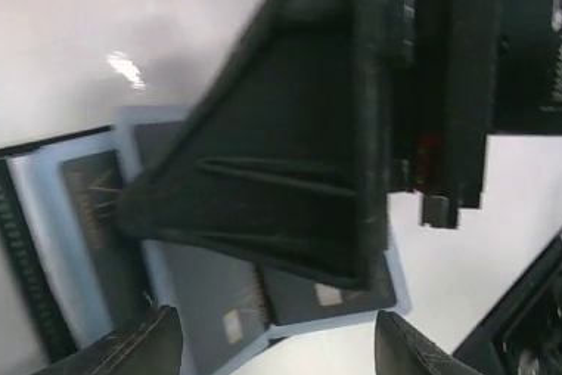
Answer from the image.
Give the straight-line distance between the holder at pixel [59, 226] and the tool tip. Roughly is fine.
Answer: Approx. 8 centimeters
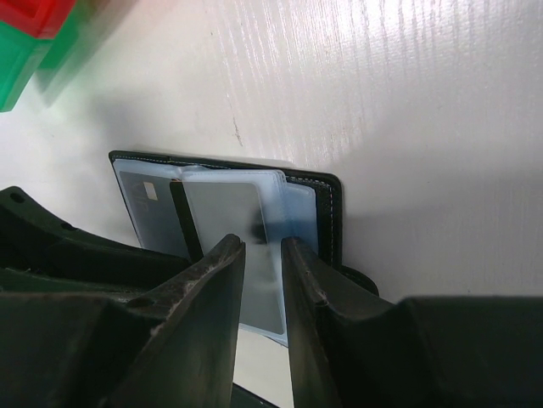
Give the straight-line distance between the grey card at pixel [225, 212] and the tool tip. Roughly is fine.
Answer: Approx. 3 centimeters
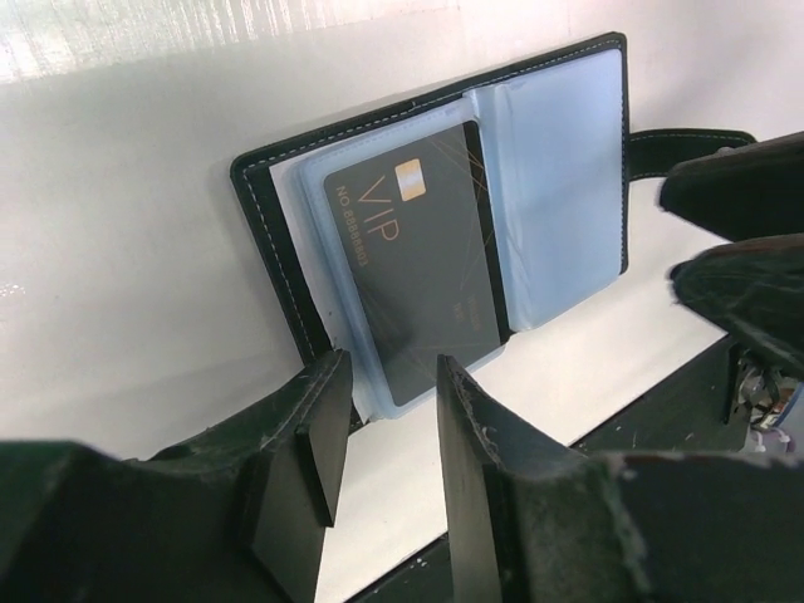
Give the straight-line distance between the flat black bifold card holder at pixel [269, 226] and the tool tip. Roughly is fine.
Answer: Approx. 5 centimeters
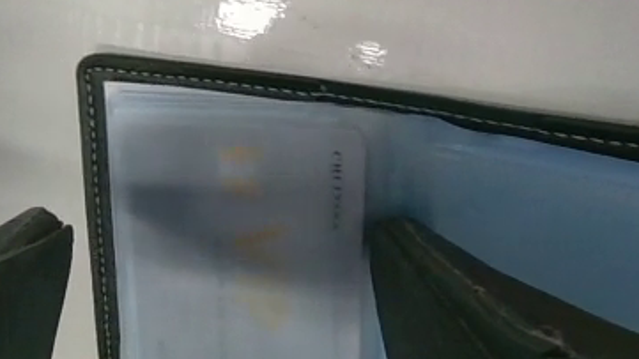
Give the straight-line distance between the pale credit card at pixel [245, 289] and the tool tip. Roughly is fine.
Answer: Approx. 2 centimeters
